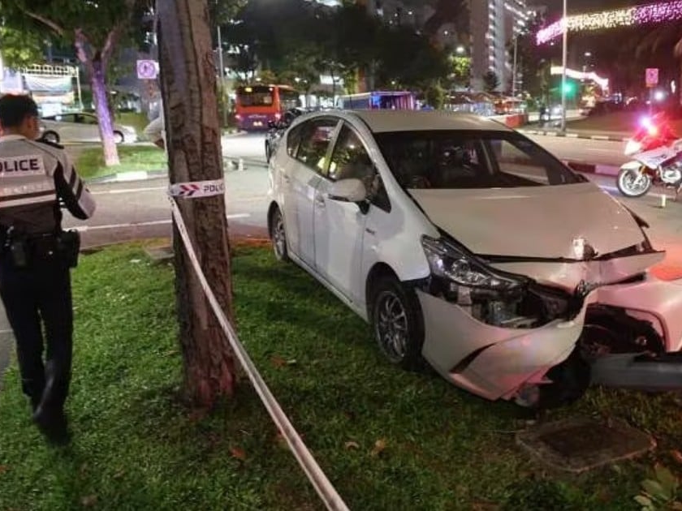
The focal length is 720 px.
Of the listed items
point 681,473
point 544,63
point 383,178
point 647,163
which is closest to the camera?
point 681,473

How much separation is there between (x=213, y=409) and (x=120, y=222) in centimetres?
752

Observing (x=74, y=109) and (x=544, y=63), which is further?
(x=544, y=63)

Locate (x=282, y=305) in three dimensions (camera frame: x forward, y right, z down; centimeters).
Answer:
(593, -48, 41)

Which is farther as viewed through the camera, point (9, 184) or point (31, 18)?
point (31, 18)

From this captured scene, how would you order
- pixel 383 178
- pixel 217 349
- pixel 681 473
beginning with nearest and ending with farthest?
pixel 681 473 < pixel 217 349 < pixel 383 178

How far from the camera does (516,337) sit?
365 centimetres

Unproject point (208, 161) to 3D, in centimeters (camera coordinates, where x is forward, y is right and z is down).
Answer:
(380, -69, -49)

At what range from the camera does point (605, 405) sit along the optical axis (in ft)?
13.3

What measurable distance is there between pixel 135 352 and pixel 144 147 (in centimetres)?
2306

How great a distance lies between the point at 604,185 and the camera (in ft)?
44.7

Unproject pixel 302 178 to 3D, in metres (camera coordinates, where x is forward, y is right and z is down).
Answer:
(6.17, -0.33, -0.66)

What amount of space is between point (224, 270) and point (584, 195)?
8.04ft

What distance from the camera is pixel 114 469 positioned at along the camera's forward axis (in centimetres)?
351

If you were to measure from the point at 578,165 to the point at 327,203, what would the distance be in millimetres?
12256

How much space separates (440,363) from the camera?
402 centimetres

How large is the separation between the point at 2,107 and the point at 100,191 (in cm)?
1133

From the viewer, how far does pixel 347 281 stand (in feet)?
17.0

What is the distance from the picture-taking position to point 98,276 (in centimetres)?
715

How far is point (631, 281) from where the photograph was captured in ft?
13.4

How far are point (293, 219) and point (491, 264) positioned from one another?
2.85 meters

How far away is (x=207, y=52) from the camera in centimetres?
372

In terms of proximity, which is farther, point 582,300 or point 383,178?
point 383,178
